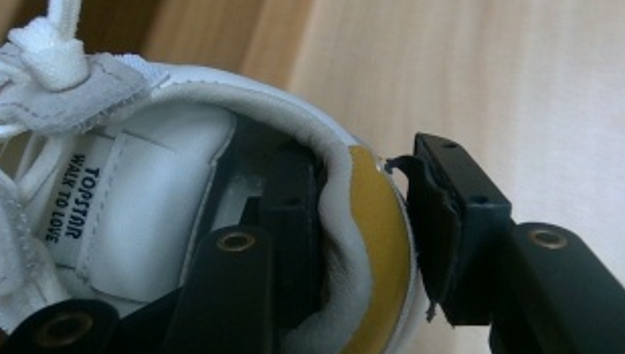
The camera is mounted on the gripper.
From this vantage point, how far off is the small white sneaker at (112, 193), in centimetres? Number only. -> 11.2
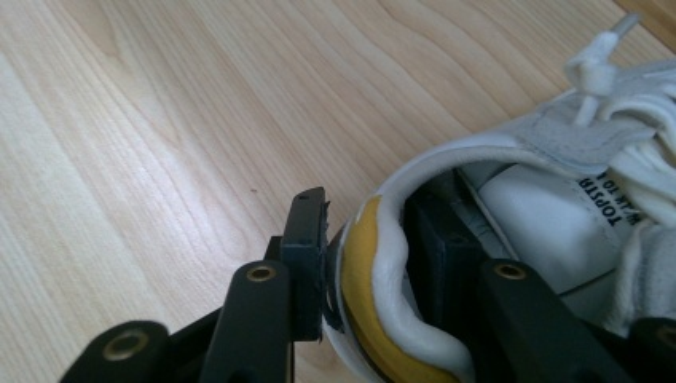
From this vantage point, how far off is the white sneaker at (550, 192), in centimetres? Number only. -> 9.3
